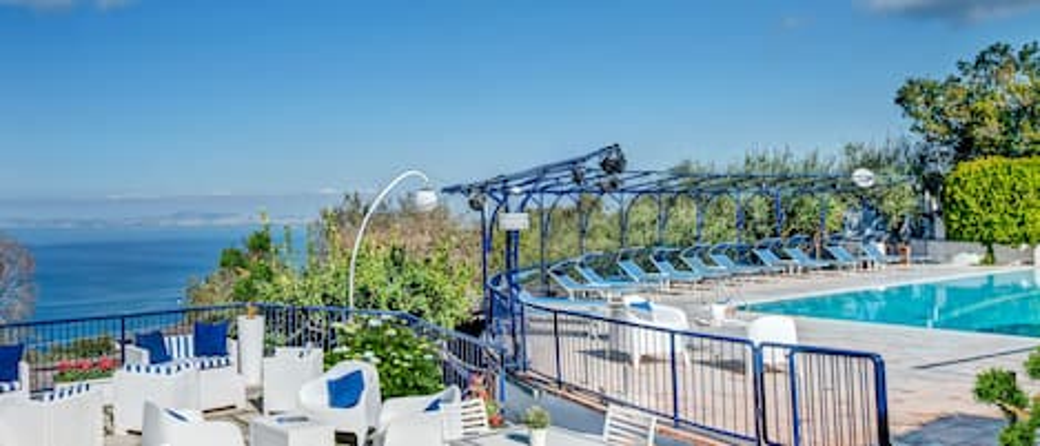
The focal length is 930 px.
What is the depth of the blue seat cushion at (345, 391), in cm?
728.9
